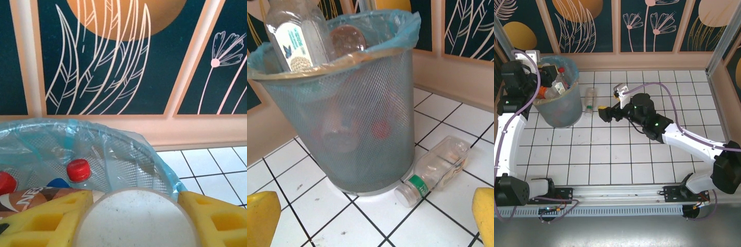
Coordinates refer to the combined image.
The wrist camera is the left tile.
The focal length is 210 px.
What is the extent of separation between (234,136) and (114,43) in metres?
0.56

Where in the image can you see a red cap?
(1, 184)

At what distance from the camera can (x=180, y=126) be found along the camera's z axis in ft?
2.11

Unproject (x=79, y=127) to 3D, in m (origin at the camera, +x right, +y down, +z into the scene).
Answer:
(-0.052, 0.005, 0.251)

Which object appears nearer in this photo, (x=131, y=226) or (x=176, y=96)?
(x=131, y=226)

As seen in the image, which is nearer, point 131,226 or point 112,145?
point 131,226

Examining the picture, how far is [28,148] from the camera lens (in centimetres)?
24.6

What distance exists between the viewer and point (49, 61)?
42.3 cm

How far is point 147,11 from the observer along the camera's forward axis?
396 mm

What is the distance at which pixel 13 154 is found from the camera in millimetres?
240

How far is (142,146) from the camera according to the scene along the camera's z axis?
0.789ft

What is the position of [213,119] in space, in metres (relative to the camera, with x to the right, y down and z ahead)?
(0.286, -0.013, 0.653)

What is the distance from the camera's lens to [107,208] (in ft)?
0.24

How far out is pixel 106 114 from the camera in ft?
1.80

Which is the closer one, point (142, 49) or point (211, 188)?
point (142, 49)

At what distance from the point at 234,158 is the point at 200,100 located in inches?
9.57

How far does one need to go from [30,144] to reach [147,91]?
0.34 meters

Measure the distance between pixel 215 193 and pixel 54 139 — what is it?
47.9cm
